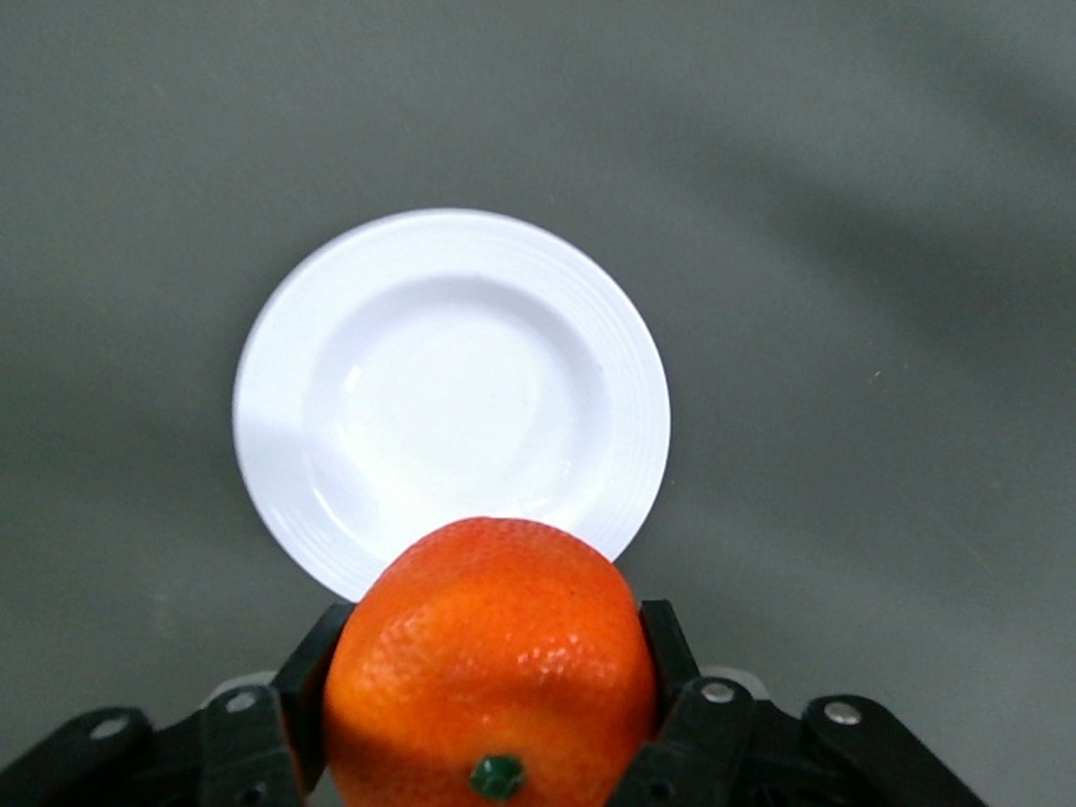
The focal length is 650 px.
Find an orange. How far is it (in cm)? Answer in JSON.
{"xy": [491, 671], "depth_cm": 11.2}
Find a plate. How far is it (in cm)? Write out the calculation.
Location: (446, 369)
Edge pixels: (234, 429), (659, 362)
Apparent size = sqrt((659 - 234)**2 + (429 - 362)**2) = 430 px
True size ~ 21.8 cm
Depth = focal length * true size / apparent size = 650 * 21.8 / 430 = 33.0 cm
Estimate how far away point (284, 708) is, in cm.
11.7
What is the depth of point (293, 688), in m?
0.12
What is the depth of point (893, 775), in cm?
9.0
